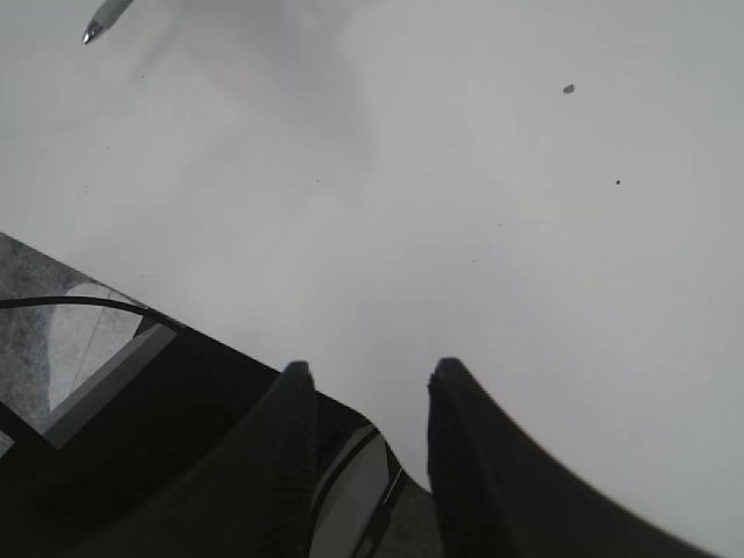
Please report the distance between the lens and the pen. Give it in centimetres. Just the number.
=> 38.8
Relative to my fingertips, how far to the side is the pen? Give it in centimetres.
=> left: 17.7
